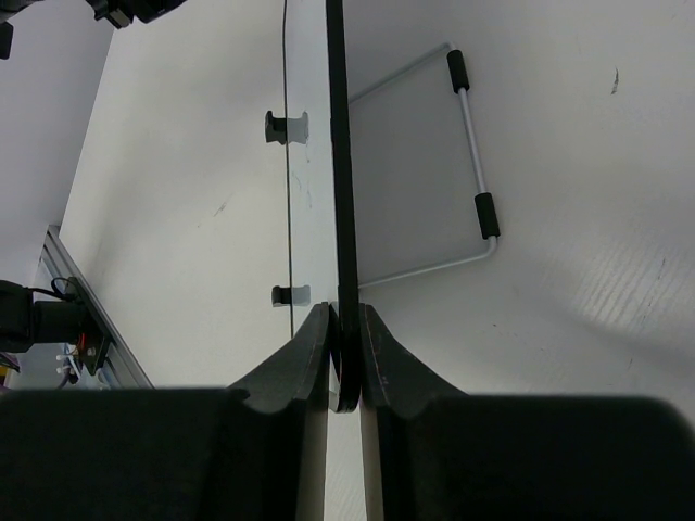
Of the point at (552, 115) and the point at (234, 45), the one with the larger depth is the point at (234, 45).
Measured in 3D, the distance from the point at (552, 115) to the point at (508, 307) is four inches.
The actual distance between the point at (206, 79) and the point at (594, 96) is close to seventeen inches.
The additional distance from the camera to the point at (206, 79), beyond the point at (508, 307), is ten inches.
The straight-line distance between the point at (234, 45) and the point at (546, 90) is fourteen inches.
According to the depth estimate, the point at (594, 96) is nine inches from the camera.
